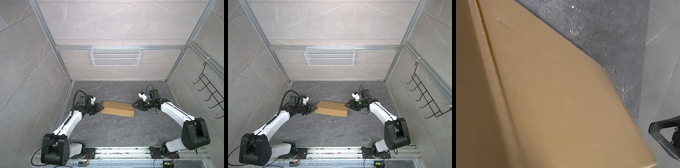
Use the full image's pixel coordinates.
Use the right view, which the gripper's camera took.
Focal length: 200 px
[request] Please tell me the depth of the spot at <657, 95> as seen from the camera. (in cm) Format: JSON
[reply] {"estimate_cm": 78.6}
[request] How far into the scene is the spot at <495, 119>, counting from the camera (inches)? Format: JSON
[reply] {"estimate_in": 3.8}
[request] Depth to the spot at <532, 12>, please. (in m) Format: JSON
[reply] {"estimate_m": 0.268}
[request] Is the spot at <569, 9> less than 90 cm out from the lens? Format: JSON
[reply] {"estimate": true}
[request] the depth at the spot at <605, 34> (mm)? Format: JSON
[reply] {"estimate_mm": 473}
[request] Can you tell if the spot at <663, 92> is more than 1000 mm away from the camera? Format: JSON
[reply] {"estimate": false}
